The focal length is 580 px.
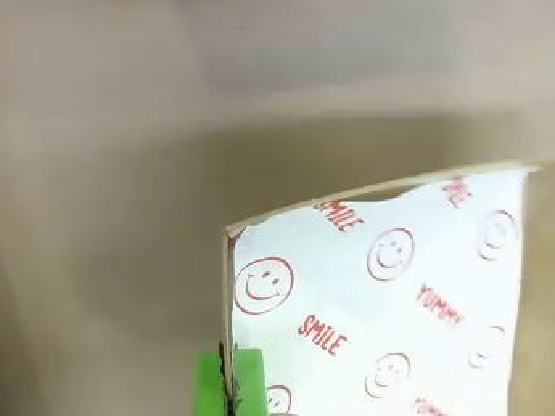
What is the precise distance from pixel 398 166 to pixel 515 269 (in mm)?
60

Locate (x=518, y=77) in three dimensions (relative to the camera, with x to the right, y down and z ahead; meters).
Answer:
(0.099, -0.052, 0.219)

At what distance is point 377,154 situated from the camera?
22.2 cm

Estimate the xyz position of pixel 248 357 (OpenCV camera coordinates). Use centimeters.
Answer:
(-0.6, 3.5, 13.2)

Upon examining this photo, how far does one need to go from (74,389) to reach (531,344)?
191 millimetres

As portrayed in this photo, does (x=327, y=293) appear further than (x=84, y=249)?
No

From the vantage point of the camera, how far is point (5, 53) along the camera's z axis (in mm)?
189

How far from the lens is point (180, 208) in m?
0.218

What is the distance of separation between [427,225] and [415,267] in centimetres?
1.3

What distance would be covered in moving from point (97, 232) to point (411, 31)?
0.141 m

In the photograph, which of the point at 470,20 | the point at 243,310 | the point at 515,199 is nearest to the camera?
the point at 243,310

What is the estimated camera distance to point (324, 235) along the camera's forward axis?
15.6 centimetres

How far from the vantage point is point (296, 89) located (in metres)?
0.209

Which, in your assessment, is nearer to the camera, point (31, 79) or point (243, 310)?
point (243, 310)

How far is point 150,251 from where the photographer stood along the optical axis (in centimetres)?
22.2

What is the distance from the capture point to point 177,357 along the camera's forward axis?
0.785 feet

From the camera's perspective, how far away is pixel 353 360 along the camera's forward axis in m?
0.174

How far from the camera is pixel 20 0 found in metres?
0.183

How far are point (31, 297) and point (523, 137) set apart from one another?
0.702ft

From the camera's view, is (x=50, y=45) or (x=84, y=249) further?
(x=84, y=249)

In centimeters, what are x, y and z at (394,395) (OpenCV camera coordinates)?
(4.0, 6.3, 18.7)

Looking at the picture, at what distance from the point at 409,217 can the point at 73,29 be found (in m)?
0.130

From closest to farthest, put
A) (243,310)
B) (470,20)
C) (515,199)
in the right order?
(243,310) → (515,199) → (470,20)
